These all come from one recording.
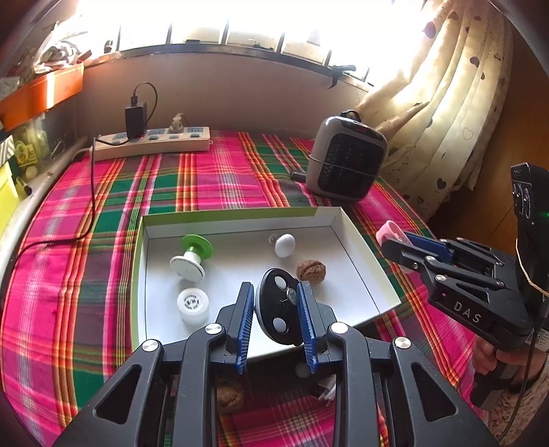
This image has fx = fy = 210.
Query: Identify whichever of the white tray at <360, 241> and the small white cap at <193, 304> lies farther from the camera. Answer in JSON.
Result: {"value": "white tray"}
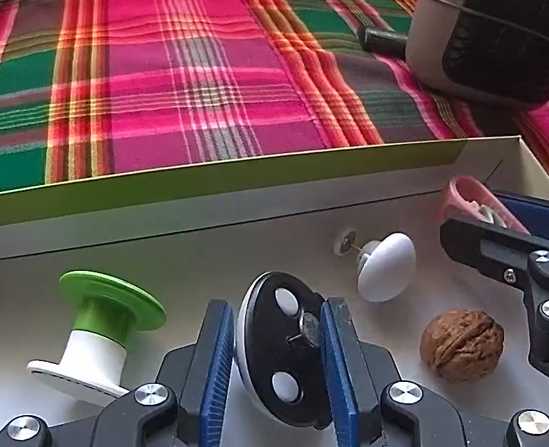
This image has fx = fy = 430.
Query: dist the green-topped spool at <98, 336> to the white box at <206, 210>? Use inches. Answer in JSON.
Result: {"value_in": 2.3}
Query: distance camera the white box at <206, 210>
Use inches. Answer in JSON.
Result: {"value_in": 5.7}
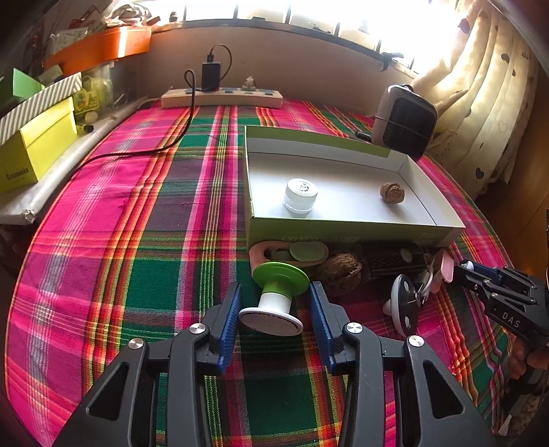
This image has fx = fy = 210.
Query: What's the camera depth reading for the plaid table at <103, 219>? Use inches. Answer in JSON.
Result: {"value_in": 5.5}
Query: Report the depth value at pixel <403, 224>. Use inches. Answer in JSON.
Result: {"value_in": 5.5}
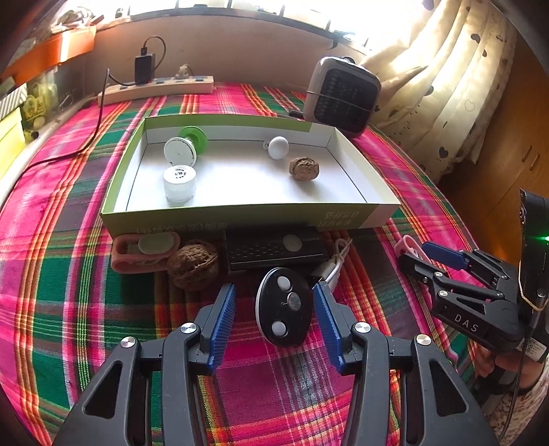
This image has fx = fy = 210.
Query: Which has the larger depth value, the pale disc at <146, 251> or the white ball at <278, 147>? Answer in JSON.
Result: {"value": "white ball"}
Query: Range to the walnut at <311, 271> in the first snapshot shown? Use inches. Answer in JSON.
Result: {"value_in": 7.8}
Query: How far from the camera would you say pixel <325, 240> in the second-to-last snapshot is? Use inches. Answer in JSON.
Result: {"value_in": 5.5}
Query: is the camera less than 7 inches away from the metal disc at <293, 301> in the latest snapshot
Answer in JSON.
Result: {"value": true}
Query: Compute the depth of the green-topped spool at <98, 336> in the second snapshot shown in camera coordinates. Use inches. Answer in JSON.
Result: {"value_in": 4.0}
